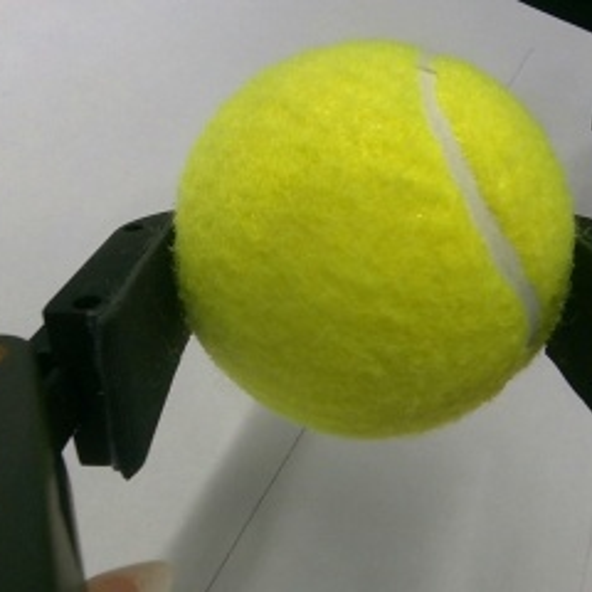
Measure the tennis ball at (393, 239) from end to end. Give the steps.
True span ~ 5.9 cm
Endpoints: (178, 239), (571, 239)
Span in pixels = 571 - 178 = 393 px
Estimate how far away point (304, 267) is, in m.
0.071
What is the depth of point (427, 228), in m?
0.068
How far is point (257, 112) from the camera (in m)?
0.075
